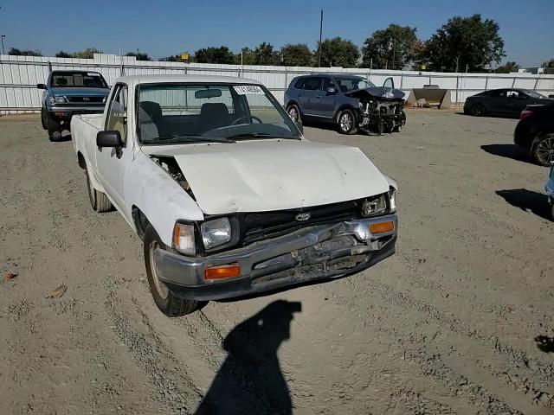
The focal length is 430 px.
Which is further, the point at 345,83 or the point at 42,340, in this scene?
the point at 345,83

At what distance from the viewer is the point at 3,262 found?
4.30 metres

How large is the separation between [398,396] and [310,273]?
949mm

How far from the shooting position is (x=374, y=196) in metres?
3.41

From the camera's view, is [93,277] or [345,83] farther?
[345,83]

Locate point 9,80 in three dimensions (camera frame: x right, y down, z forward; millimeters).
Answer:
(-11780, -5576, 18938)

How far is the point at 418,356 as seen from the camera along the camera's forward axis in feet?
9.59

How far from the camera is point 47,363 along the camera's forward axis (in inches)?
110

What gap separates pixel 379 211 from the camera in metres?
3.45

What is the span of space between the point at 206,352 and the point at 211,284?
0.54 metres

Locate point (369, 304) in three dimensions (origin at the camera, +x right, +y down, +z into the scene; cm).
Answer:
(77, 81, 359)

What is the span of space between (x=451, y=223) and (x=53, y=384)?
4.78 meters

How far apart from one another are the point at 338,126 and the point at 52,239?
11.1m

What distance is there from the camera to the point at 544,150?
958 centimetres

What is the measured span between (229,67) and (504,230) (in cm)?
2160

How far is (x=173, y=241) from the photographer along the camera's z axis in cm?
277

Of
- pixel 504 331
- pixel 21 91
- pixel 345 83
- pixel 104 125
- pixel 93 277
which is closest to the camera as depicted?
pixel 504 331

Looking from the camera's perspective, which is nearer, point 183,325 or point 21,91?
point 183,325

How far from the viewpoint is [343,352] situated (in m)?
2.96

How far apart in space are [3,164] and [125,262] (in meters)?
6.29

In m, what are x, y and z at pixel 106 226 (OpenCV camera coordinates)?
(-2.09, 0.24, 5.30)

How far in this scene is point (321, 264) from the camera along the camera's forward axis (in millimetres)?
3084

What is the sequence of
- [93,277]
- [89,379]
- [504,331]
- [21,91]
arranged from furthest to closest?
1. [21,91]
2. [93,277]
3. [504,331]
4. [89,379]
